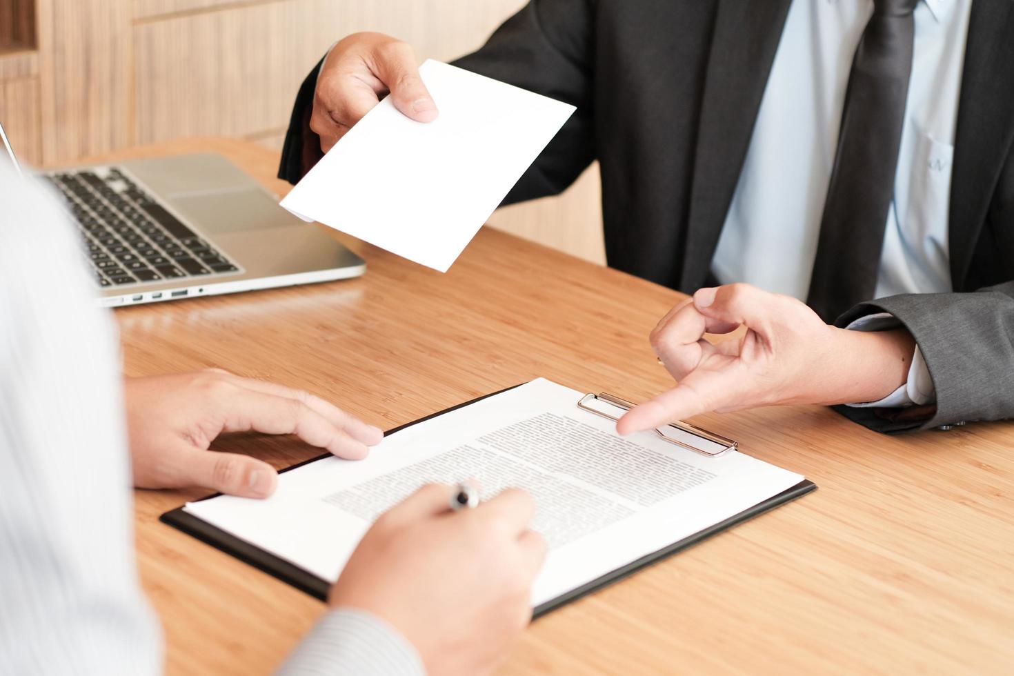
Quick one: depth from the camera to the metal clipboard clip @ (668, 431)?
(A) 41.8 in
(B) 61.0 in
(A)
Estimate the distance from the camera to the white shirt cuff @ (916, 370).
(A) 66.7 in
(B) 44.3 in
(B)
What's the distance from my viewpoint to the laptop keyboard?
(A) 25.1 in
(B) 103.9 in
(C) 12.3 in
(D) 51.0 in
(D)
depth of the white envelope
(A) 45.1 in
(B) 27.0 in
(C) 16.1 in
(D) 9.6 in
(A)
